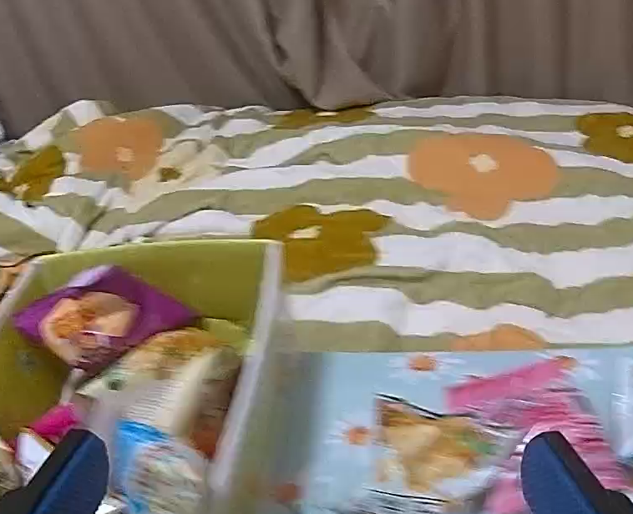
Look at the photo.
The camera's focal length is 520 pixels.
what is distance of point x=143, y=82 to the camera
(in inches) No need to be exact. around 56 inches
What is the distance between the camera and point x=491, y=355 in inches? No need to be exact. around 18 inches
Please report the distance between the lens and point x=542, y=56. (in inches) No need to be exact. around 49 inches
Compute the depth of point x=520, y=271 in camera coordinates. (in inches) No need to be exact. around 30 inches
Has point x=250, y=54 got more than 73 inches of space between it and the camera? Yes or no? no
is the camera less than 29 inches away from point x=66, y=421
Yes or no? yes
How far off is point x=124, y=239 from whoever took this picture in inches? No need to be exact. around 40 inches
So how far is point x=143, y=82 from point x=250, y=54 in inches? No need to be exact. around 14 inches
